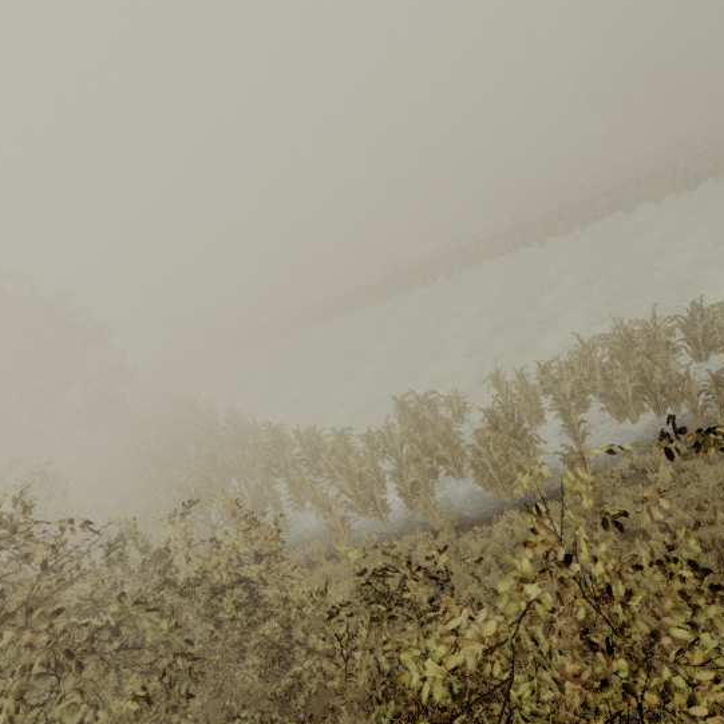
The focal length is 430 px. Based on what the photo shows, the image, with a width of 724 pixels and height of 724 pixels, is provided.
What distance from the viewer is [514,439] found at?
365 inches

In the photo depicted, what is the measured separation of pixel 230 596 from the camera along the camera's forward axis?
21.0 feet

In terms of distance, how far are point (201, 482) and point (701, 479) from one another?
14.5 m

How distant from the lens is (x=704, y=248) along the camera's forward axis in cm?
1943

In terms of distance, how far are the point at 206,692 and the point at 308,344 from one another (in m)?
30.8

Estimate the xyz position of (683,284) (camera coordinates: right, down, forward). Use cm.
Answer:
(1296, -313, 1722)

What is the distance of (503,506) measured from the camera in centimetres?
987

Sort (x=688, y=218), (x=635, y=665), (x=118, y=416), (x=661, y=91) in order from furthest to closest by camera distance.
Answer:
1. (x=661, y=91)
2. (x=118, y=416)
3. (x=688, y=218)
4. (x=635, y=665)

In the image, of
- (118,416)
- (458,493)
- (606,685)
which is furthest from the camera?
(118,416)

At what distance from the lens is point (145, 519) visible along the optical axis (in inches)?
677

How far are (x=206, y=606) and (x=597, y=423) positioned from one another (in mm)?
10115

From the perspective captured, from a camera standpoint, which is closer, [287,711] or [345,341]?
[287,711]

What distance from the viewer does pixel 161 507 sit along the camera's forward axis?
1697 cm

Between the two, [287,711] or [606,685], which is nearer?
[606,685]

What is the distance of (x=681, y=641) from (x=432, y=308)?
2575cm

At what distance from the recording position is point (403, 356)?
24.0 m

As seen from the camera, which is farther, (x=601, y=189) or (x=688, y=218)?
(x=601, y=189)

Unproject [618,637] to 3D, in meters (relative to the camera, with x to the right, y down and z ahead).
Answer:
(1.83, 1.97, 3.00)
